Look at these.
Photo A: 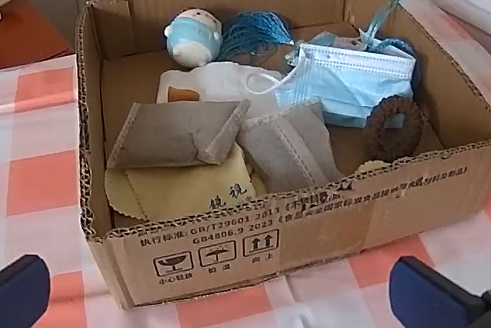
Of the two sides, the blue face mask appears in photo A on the right.
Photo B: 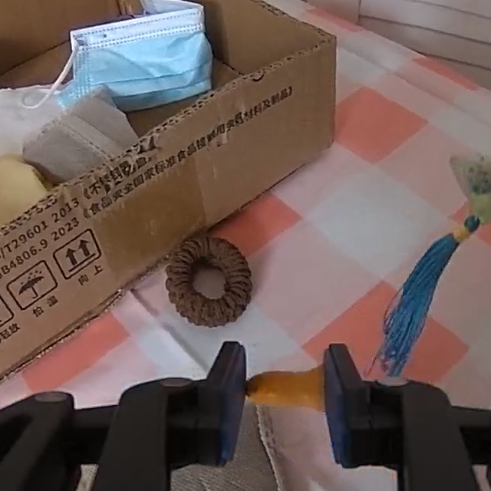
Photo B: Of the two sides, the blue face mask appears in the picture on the left.
